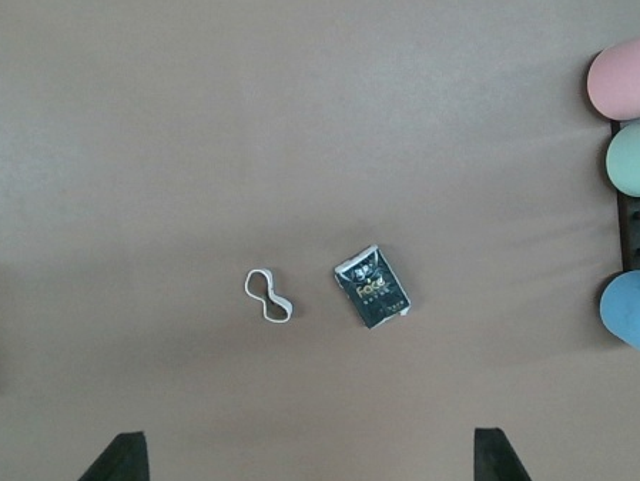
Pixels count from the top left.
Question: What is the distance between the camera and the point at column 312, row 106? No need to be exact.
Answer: Approx. 58 centimetres.

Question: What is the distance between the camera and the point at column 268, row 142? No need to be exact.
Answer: Approx. 59 centimetres.

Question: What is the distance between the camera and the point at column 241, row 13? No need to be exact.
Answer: Approx. 57 centimetres.

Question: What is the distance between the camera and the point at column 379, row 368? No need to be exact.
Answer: Approx. 63 centimetres.

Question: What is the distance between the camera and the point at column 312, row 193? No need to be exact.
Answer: Approx. 60 centimetres.

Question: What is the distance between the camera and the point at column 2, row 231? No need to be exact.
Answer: Approx. 63 centimetres.

